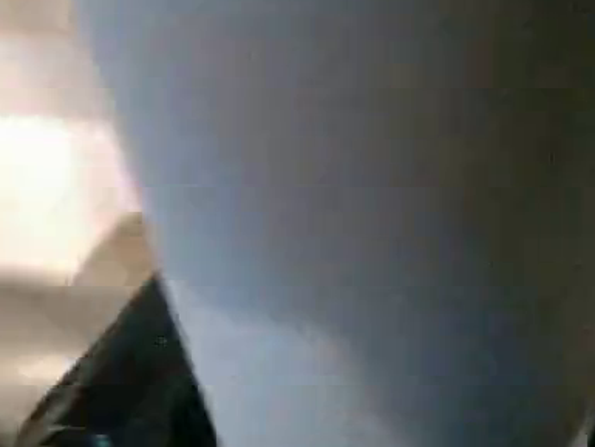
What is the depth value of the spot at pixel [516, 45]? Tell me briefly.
Around 0.038 meters.
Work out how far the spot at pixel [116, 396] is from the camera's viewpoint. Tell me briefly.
0.069 meters.
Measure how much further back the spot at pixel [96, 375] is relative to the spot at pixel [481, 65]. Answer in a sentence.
The spot at pixel [96, 375] is 0.033 meters farther back.
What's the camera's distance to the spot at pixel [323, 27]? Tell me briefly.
0.040 meters from the camera.
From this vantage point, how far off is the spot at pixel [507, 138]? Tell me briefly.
Looks like 0.041 meters.
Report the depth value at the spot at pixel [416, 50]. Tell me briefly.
About 0.039 meters.
